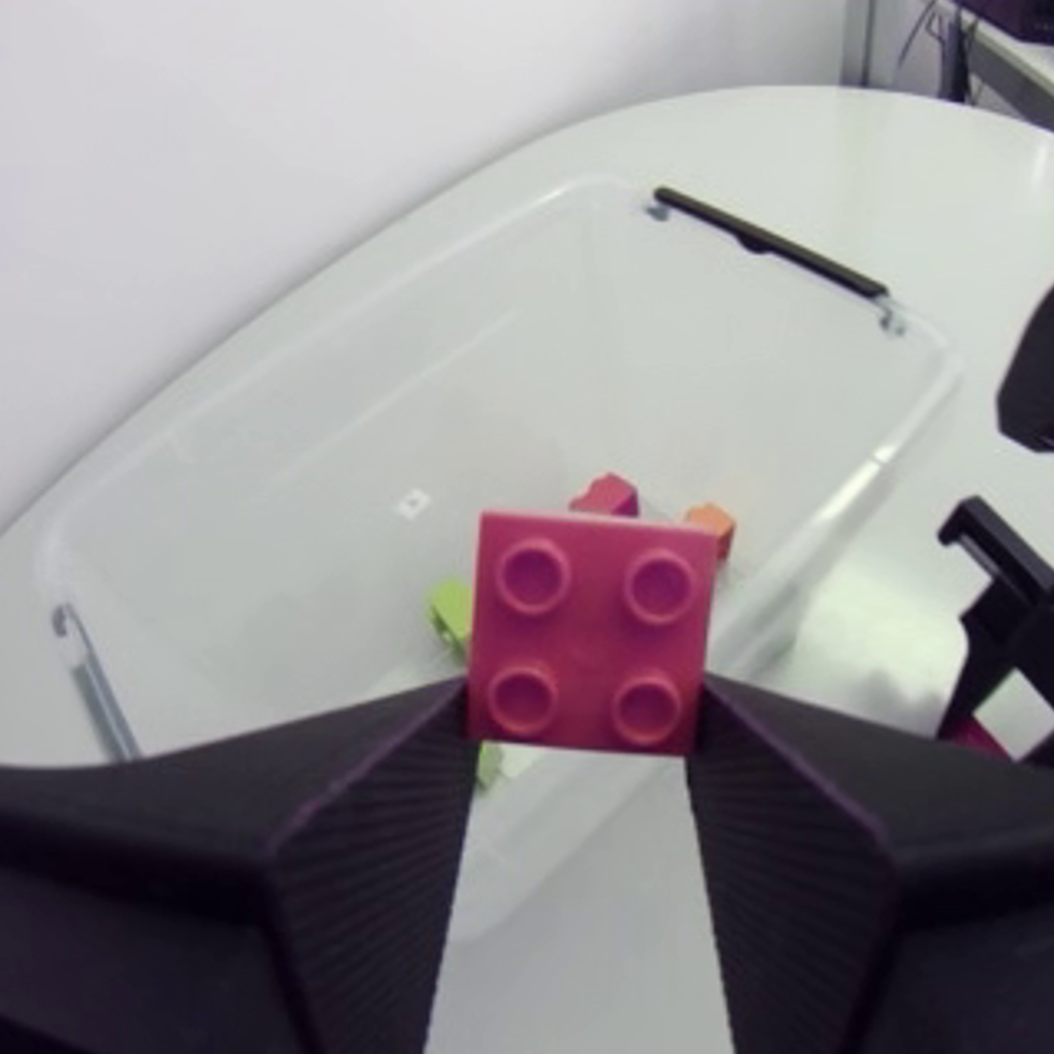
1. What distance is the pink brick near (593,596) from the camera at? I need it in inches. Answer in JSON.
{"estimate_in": 3.9}
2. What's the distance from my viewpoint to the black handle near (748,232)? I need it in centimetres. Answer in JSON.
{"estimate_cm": 26.3}
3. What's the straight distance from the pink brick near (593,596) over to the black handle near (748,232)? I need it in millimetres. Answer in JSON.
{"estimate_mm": 207}
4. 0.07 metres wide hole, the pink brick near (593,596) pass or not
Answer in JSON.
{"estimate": true}
